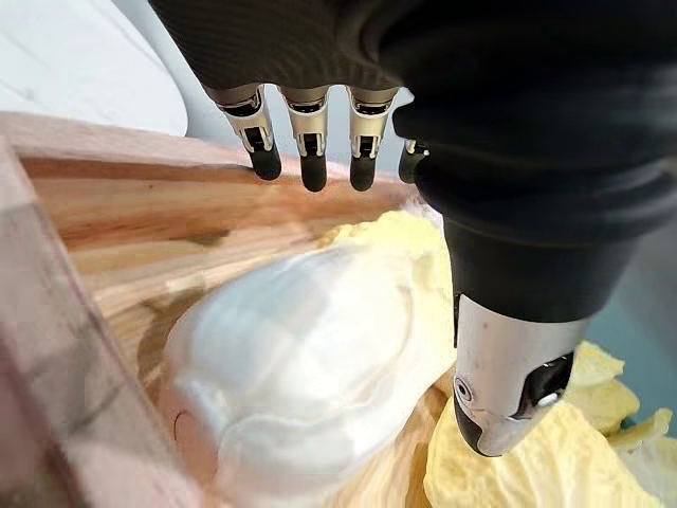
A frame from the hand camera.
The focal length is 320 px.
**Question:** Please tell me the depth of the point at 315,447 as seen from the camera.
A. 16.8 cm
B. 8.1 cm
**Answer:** B

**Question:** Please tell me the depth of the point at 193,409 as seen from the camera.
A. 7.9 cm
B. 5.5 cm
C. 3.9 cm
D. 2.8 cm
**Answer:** A

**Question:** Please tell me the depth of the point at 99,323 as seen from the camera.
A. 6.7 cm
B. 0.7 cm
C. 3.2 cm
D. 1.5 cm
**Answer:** A

